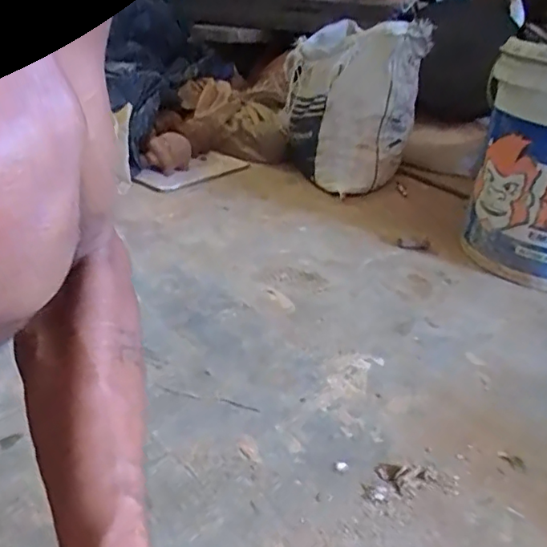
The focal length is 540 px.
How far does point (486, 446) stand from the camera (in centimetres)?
57.9

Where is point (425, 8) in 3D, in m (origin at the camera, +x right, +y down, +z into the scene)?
(0.405, -0.706, 1.431)

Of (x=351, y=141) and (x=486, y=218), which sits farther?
(x=351, y=141)

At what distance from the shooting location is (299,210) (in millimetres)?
1126

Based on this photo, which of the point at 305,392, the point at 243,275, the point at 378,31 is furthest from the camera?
the point at 378,31

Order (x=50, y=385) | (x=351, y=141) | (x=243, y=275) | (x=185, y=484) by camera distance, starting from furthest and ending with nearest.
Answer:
(x=351, y=141) > (x=243, y=275) > (x=185, y=484) > (x=50, y=385)

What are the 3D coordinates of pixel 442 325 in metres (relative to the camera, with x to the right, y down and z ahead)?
(0.247, 0.076, 0.786)

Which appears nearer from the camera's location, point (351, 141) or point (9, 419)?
point (9, 419)

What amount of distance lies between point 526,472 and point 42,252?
1.769ft

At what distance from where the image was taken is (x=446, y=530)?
0.48m

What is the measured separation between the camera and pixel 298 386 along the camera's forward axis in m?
0.63

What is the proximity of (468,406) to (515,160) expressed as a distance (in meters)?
0.46

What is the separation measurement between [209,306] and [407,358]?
0.28 m

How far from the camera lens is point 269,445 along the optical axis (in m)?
0.55

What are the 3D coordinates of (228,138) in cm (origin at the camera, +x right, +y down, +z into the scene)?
(-11.2, -33.9, 134.8)

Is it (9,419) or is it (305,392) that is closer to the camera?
(9,419)

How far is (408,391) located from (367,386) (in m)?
0.05

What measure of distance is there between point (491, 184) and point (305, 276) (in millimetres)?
350

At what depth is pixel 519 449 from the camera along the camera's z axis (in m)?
0.58

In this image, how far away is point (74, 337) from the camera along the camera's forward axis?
322 millimetres

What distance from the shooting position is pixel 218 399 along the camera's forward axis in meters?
0.60

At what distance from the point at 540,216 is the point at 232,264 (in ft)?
1.71

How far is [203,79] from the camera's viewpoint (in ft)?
4.66
